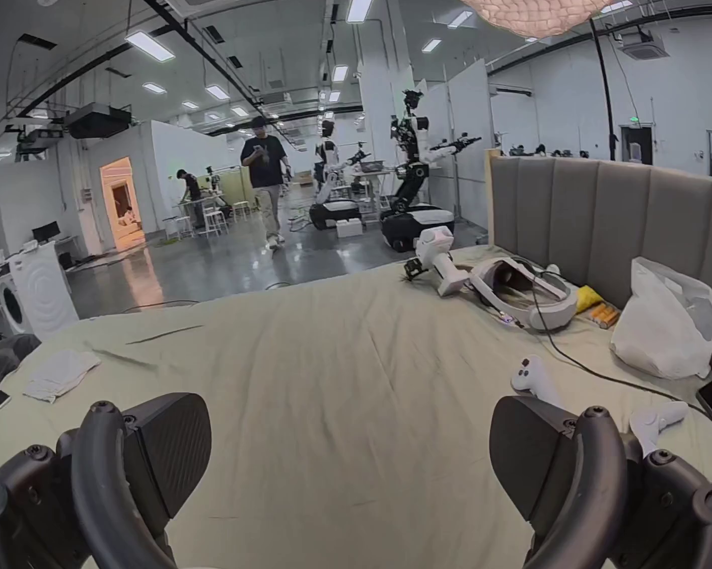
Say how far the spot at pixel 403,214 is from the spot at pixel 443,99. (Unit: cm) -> About 177.0 cm, straight-line.
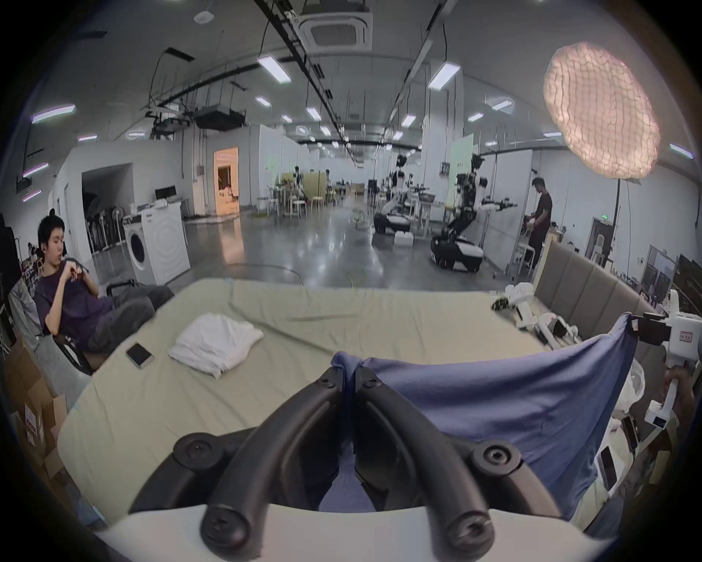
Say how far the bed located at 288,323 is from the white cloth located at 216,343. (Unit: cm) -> About 25.4 cm, straight-line.
